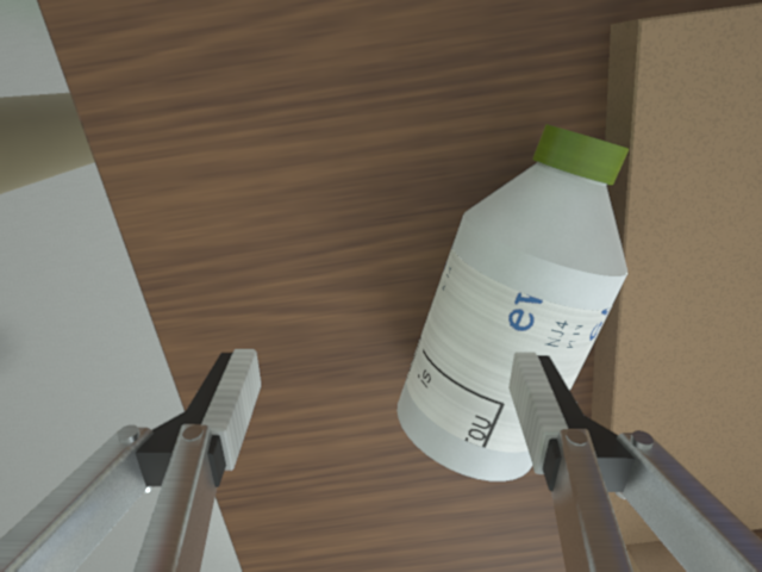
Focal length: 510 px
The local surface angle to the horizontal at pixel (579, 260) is 36 deg.
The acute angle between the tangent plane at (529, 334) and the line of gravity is 81 deg.
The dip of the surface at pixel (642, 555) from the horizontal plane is 90 deg.
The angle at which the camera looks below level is 67 deg.
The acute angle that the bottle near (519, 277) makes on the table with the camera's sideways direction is 74 deg.
